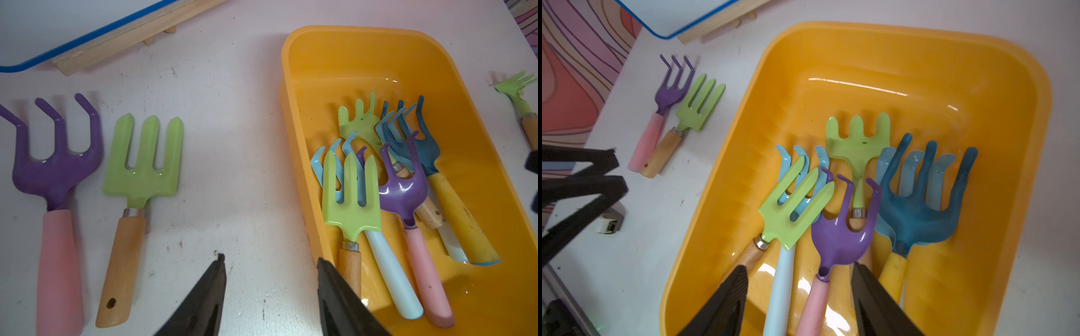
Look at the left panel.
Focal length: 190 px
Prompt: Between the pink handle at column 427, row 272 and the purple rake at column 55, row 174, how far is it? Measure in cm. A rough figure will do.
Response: 41

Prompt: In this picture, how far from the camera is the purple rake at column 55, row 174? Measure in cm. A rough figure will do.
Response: 18

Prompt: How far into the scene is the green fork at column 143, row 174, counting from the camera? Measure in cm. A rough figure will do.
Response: 20

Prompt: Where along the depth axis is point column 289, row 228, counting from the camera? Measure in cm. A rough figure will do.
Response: 22

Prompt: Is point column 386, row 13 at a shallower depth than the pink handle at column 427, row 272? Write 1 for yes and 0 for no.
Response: 0

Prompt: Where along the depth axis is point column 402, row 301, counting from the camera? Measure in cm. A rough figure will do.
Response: 21

